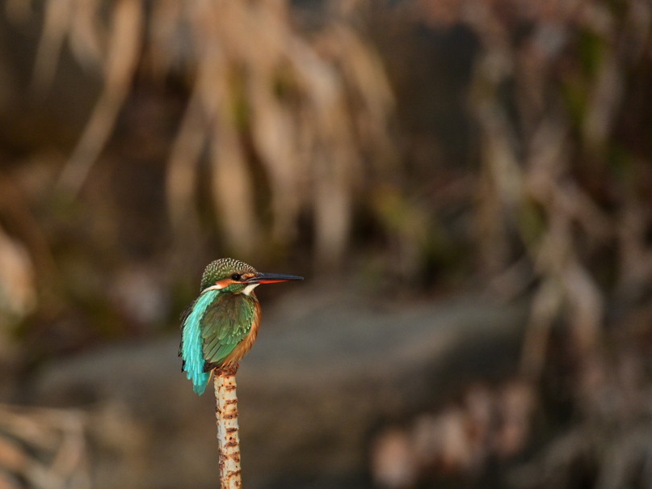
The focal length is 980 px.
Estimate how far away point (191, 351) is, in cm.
88.0
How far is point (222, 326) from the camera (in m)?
0.863
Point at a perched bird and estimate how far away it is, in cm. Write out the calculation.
Location: (223, 318)
Edges: (193, 388), (249, 266)
Apparent size = √((249 − 193)² + (388 − 266)²) = 134 px
Real size ≈ 12.0 cm
Depth = focal length × real size / apparent size = 980 × 12.0 / 134 = 87.8 cm
